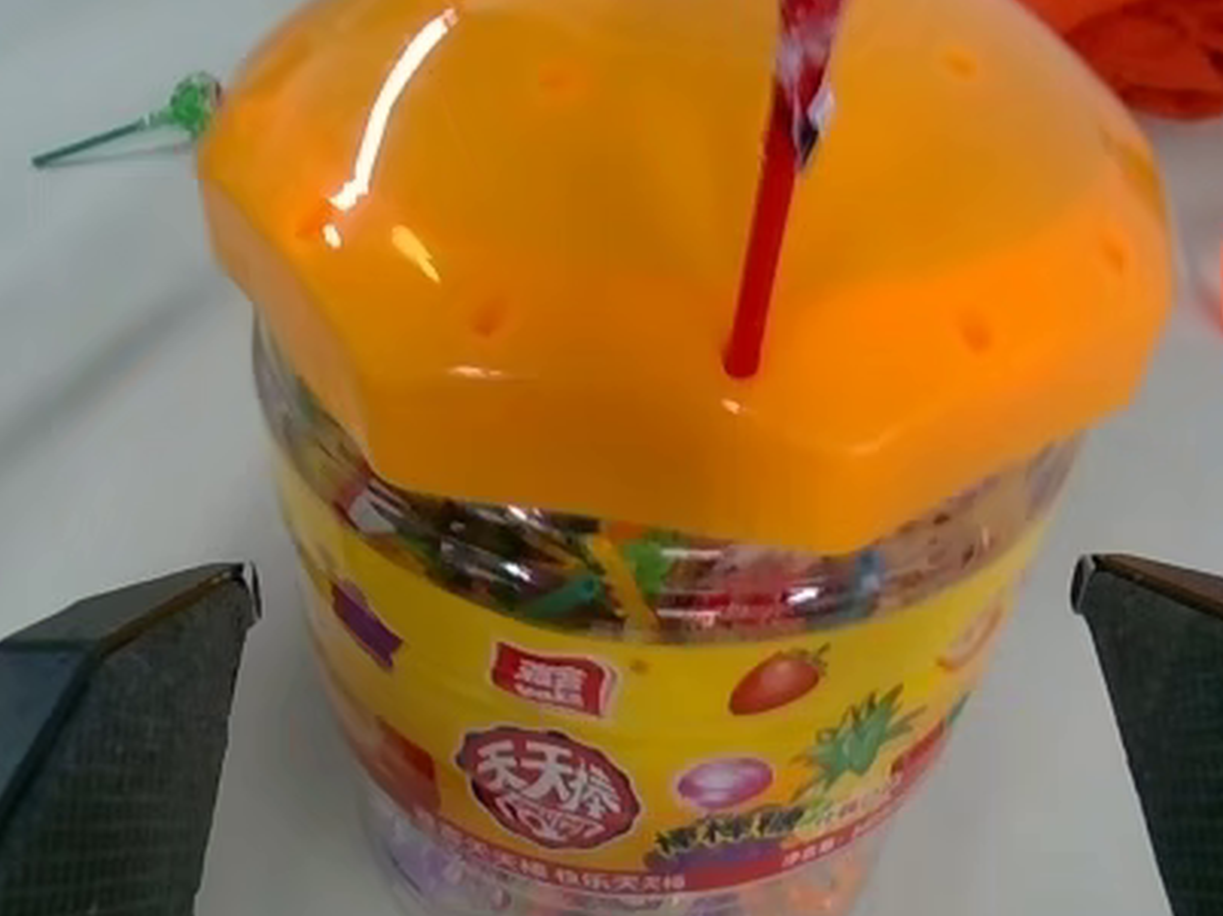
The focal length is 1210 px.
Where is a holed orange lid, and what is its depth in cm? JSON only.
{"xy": [667, 156], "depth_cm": 14.4}
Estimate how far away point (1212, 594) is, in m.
0.086
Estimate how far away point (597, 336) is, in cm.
13.9
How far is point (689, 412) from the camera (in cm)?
13.8
